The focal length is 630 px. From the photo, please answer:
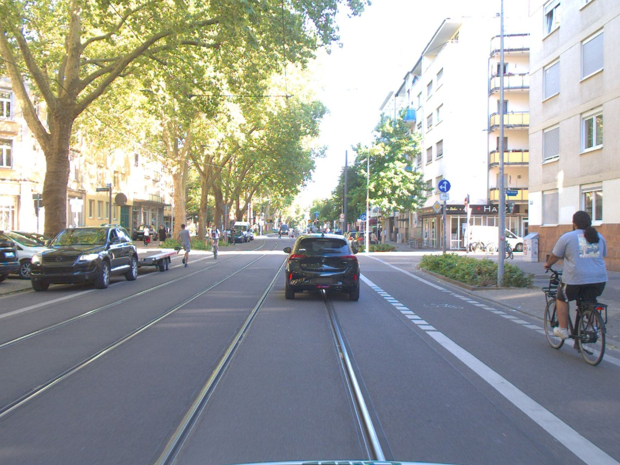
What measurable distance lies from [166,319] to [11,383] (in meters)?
4.47

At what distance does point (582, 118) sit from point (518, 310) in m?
14.4

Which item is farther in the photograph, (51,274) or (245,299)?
(51,274)

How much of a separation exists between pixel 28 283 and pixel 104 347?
12328 mm

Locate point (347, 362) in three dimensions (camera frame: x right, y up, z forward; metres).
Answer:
(0.45, -1.48, 7.48)

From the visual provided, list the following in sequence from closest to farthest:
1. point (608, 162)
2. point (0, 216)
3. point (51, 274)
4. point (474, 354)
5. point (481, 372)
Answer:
point (481, 372)
point (474, 354)
point (51, 274)
point (608, 162)
point (0, 216)

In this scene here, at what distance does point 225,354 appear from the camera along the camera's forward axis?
7.93m

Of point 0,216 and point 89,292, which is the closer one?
point 89,292

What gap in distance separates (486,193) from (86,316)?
41.7 meters

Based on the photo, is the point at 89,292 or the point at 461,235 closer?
the point at 89,292

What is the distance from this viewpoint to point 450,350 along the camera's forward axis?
8.40 metres

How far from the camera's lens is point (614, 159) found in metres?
22.4

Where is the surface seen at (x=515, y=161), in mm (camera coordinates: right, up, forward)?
(15617, 5184, 47359)

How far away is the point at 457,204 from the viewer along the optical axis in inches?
1906

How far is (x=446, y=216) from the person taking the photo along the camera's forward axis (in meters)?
48.7

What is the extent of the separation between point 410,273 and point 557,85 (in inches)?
432

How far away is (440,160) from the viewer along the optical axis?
167ft

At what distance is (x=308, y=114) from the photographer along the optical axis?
184 feet

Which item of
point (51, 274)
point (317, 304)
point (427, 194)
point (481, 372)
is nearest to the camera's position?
point (481, 372)

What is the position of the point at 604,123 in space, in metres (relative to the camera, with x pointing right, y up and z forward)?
(10.91, 3.83, 23.01)

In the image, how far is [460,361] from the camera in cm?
773

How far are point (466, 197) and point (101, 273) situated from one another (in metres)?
32.1

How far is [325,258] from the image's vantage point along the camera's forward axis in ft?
43.4
